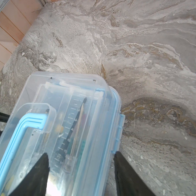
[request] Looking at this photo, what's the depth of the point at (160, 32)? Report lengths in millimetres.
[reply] 272 mm.
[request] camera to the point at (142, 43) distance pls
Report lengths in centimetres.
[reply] 27.6 cm.
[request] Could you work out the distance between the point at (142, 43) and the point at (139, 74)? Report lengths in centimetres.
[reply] 8.1 cm.
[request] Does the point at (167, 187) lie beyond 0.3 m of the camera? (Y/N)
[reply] N.
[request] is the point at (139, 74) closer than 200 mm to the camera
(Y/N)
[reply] N.
